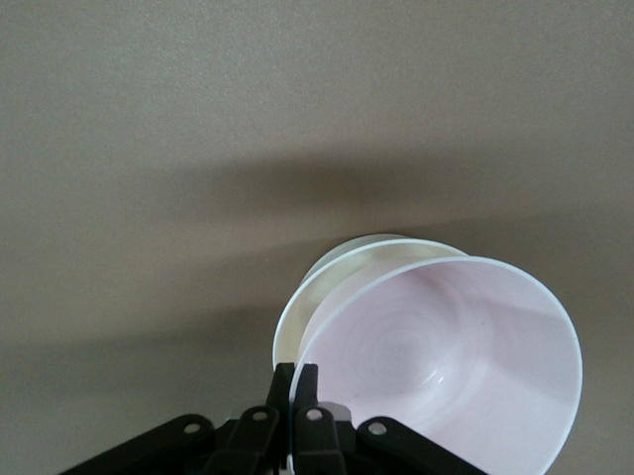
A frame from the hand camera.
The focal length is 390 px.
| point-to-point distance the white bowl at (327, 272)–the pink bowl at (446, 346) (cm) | 7.4 |
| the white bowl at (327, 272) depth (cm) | 21.0 |
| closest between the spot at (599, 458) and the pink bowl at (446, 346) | pink bowl at (446, 346) |
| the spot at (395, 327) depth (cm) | 20.4 |
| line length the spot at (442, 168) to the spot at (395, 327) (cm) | 8.9 |
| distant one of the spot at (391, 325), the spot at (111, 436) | spot at (111, 436) |
